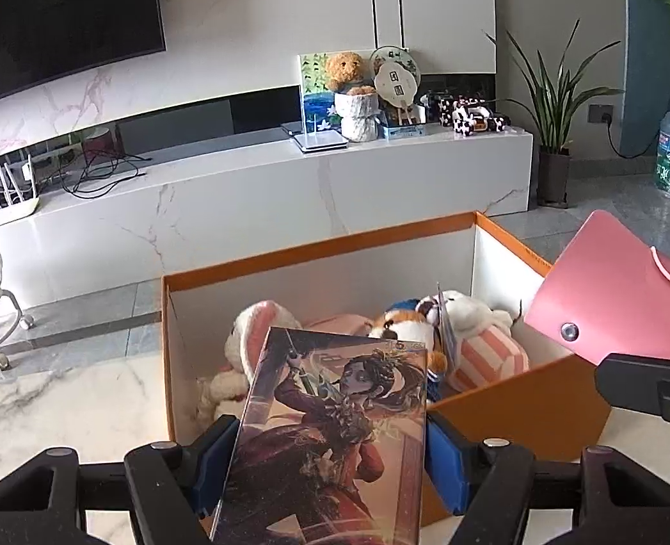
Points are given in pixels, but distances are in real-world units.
Point <497, 426> lies at a distance from point <416, 245> of about 8.3 inches.
Point <554, 40> is at a depth of 66.0 inches.
The distance from the camera to point <497, 426> is 9.8 inches.
In camera coordinates, point <416, 245> has a depth of 16.9 inches.
From the lens, point <425, 172> is about 59.8 inches away.
